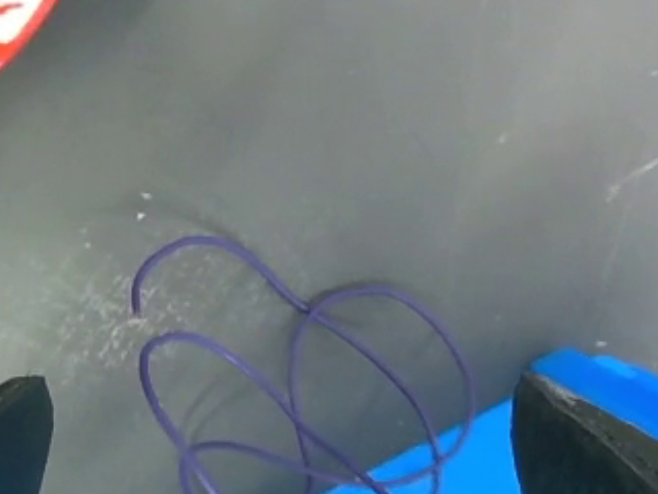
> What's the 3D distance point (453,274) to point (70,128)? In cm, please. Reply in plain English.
That's roughly 12.1 centimetres.
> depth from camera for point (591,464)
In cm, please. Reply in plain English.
Roughly 11.1 centimetres from the viewpoint.
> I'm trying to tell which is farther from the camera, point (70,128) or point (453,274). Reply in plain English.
It's point (453,274).
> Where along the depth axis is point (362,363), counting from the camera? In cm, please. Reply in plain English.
24.2 centimetres from the camera.
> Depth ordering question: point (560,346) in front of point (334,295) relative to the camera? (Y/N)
N
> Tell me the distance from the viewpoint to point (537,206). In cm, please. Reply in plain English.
Roughly 25.6 centimetres.
